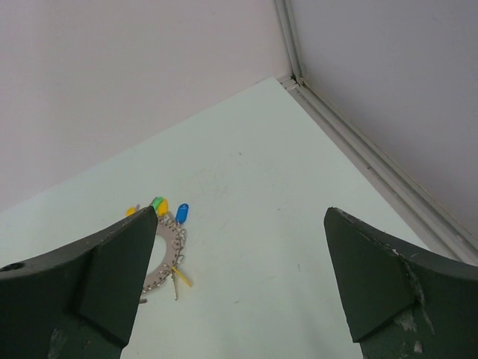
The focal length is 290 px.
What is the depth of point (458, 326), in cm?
6.0
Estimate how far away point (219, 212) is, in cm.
55.5
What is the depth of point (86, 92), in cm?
68.8
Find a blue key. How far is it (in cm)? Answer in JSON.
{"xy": [181, 215], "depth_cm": 57.9}
